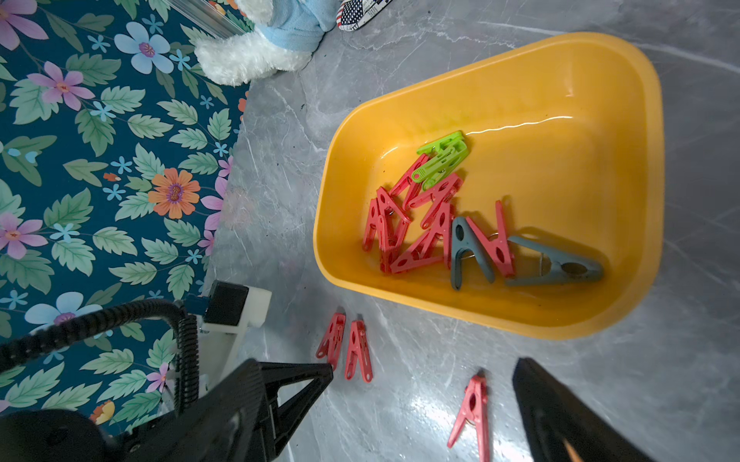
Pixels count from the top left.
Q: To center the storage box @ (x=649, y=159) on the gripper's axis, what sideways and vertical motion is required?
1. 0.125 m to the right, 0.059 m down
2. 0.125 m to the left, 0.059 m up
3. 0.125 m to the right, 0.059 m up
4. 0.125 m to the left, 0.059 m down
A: 3.
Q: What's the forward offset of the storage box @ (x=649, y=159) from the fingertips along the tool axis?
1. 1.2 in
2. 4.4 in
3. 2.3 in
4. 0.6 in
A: 3.
